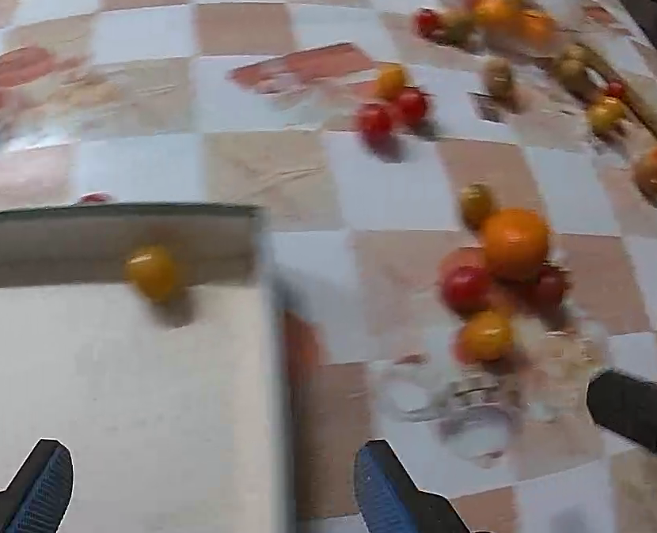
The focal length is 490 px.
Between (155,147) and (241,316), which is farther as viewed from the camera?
(155,147)

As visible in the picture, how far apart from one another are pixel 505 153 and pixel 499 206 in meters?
0.045

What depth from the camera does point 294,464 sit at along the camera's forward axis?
180mm

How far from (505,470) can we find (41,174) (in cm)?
26.7

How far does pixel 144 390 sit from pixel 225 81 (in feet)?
0.594

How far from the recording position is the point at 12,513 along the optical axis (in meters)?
0.067

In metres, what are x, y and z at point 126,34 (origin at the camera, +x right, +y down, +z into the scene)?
(-0.121, -0.155, 0.272)

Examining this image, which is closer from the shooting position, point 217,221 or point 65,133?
point 217,221

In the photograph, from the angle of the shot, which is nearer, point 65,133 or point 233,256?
point 233,256

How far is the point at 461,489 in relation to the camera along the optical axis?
19.2 cm

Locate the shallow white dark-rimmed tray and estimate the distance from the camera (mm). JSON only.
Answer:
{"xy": [42, 380], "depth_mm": 168}

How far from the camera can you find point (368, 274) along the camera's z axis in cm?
22.7

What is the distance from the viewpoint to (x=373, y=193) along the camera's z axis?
249 mm

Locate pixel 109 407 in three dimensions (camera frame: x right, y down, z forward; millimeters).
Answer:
(-84, 55, 170)

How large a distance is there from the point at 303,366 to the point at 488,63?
23.6 centimetres

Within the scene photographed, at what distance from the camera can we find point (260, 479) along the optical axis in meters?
0.171

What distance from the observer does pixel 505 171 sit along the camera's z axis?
28.0 centimetres

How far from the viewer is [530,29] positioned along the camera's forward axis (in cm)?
32.8
